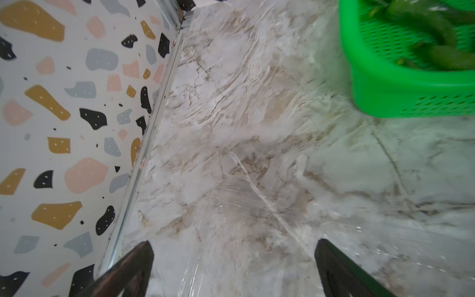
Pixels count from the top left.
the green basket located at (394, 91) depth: 14.7 cm.
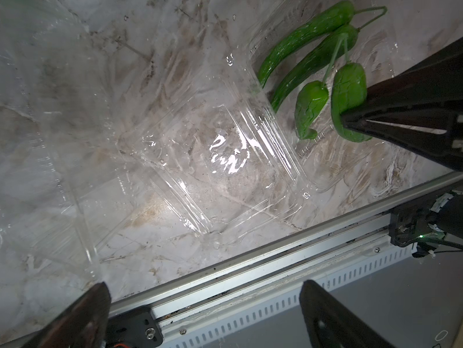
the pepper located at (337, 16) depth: 18.2 cm.
